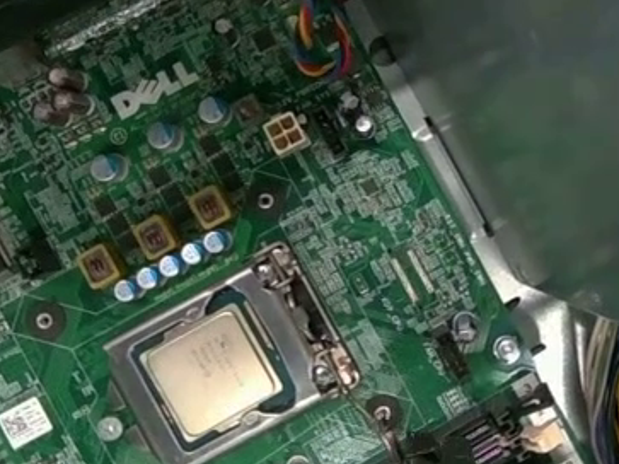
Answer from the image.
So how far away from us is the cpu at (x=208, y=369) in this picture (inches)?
It's roughly 8.2 in from the lens.
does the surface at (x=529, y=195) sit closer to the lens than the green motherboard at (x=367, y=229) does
yes
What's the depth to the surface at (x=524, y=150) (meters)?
I'd say 0.137 m.
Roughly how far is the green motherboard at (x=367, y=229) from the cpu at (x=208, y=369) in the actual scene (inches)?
Best guess: 2.5 in.
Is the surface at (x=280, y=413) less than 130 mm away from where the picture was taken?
no
